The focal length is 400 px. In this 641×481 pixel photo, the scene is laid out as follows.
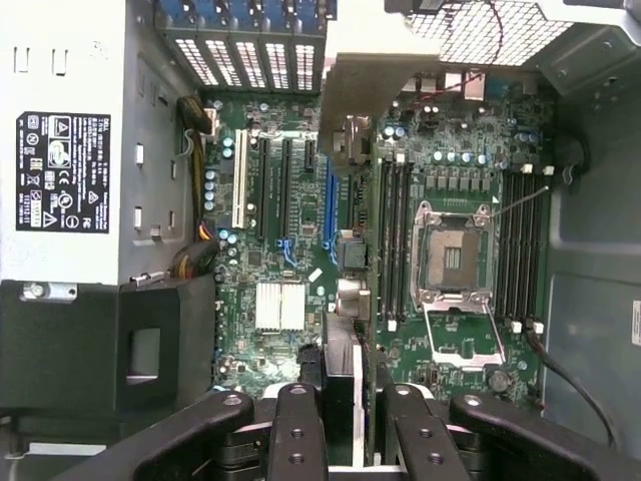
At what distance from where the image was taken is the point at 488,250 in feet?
1.204

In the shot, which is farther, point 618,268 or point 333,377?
point 618,268

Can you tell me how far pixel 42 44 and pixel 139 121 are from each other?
0.059 m

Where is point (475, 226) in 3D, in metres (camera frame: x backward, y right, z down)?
(-0.365, 0.145, -0.017)

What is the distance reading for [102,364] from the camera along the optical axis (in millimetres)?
215

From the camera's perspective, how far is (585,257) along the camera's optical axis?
12.74 inches

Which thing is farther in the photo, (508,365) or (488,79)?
(508,365)

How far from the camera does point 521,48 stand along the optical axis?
0.970 ft

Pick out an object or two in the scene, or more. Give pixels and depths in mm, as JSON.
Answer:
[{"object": "gpu", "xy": [343, 391], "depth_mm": 114}, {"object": "motherboard", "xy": [279, 252], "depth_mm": 361}]

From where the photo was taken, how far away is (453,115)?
0.362 metres

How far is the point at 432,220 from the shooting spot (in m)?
0.359

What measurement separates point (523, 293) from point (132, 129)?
13.71 inches

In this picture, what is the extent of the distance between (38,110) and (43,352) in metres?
0.131

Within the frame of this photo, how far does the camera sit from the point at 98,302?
21.4 centimetres

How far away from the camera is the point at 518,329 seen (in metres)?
0.351

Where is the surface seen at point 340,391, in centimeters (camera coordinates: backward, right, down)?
(-11.4, 0.6, 4.2)

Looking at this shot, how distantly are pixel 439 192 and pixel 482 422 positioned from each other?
29.3 cm

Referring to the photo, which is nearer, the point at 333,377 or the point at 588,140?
the point at 333,377
